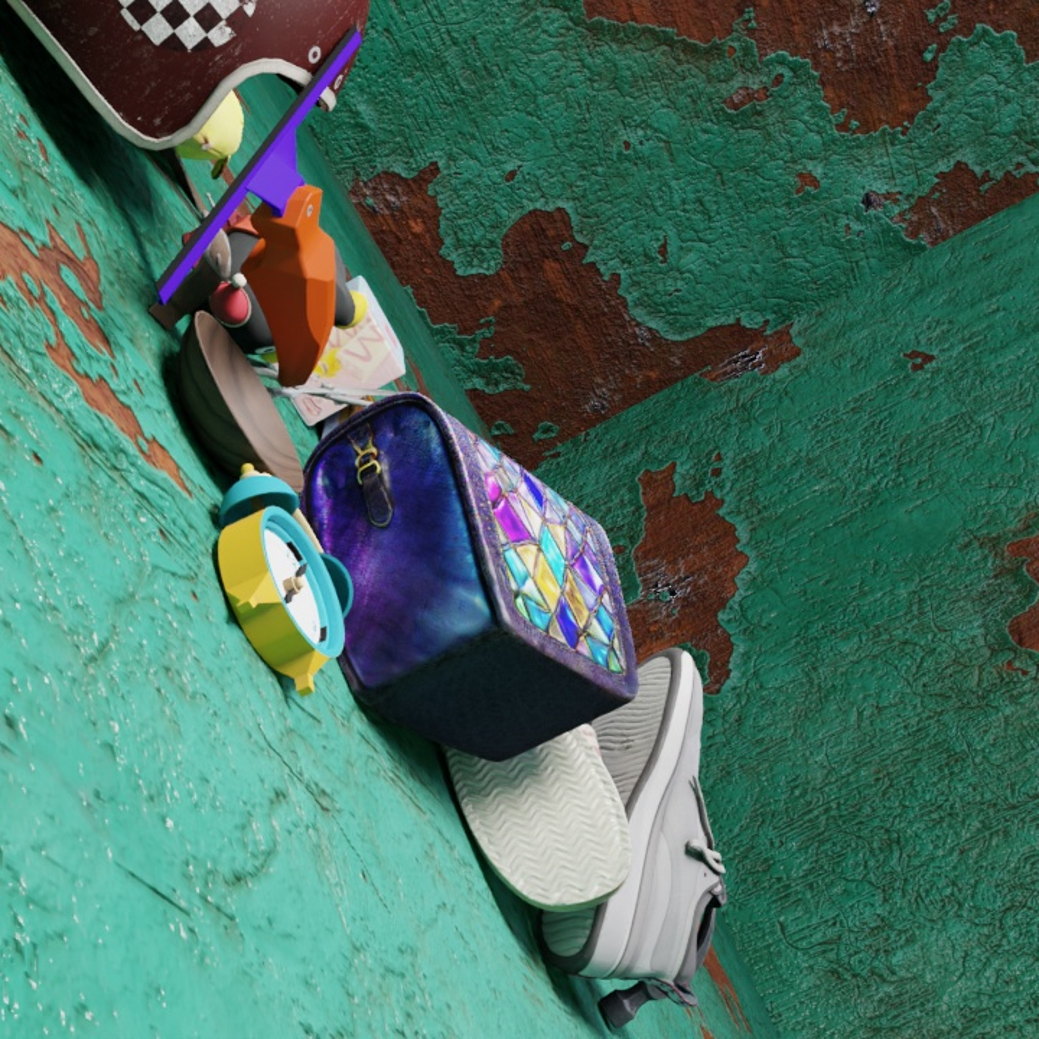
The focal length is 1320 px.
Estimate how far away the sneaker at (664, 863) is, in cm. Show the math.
Opposite edges: (685, 650), (596, 979)
Physical size parallel to the image plane ≈ 25.1 cm
Size in the image = sqrt((685 - 596)^2 + (979 - 650)^2) = 341 px
Distance = focal length * physical size / size in the image = 1320 * 25.1 / 341 = 97.2 cm
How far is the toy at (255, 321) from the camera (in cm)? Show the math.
Opposite edges: (196, 273), (366, 310)
Physical size parallel to the image plane ≈ 11.9 cm
Size in the image = sqrt((366 - 196)^2 + (310 - 273)^2) = 174 px
Distance = focal length * physical size / size in the image = 1320 * 11.9 / 174 = 90.3 cm
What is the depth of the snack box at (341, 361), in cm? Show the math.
Opposite edges: (290, 399), (400, 342)
Physical size parallel to the image plane ≈ 10.3 cm
Size in the image = sqrt((400 - 290)^2 + (399 - 342)^2) = 124 px
Distance = focal length * physical size / size in the image = 1320 * 10.3 / 124 = 109.6 cm
